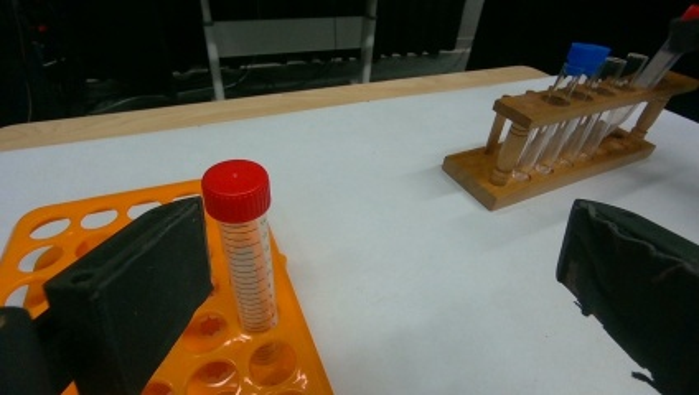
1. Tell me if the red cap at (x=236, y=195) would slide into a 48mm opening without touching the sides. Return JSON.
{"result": true}
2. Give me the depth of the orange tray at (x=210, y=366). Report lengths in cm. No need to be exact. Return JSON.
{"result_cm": 14}
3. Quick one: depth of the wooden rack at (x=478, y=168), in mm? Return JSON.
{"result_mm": 321}
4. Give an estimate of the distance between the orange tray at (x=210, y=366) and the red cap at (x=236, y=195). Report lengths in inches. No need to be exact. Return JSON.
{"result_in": 3}
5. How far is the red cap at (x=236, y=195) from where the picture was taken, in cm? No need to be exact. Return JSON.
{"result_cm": 11}
